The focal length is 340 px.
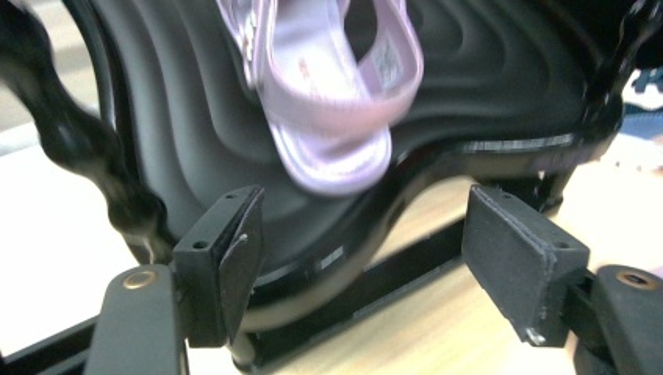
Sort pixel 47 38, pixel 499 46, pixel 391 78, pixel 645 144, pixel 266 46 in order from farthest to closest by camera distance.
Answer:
pixel 645 144 → pixel 499 46 → pixel 391 78 → pixel 266 46 → pixel 47 38

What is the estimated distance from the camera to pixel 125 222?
0.343 ft

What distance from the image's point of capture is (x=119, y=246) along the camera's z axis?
0.280 m

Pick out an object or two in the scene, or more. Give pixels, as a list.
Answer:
- lilac sandal (329, 94)

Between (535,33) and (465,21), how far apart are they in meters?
0.046

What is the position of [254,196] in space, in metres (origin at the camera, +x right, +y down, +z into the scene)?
(-0.022, 0.002, 0.097)

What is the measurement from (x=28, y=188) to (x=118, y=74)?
0.857 ft

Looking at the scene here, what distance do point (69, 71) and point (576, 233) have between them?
5.158ft

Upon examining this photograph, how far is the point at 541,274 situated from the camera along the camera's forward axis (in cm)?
6.9

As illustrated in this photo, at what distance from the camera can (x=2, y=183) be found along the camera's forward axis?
346 mm

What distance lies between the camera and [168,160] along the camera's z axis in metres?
0.161

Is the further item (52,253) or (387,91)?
(52,253)

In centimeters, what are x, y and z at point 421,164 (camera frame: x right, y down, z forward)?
(4.3, -1.1, 16.2)

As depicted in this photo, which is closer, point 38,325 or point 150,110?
point 150,110

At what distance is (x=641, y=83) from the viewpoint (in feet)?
0.908

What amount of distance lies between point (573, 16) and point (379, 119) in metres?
0.158

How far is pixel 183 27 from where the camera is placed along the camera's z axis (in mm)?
191

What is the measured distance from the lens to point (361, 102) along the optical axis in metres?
0.148
